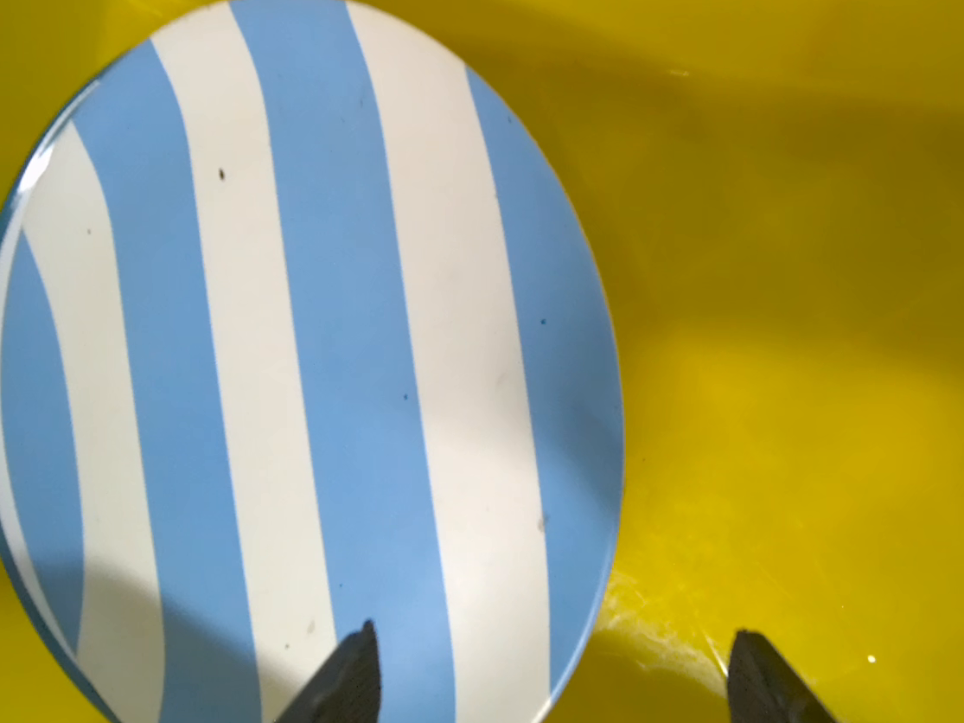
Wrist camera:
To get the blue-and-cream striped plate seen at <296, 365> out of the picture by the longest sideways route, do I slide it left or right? Right.
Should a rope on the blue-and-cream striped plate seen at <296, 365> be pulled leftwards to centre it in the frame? No.
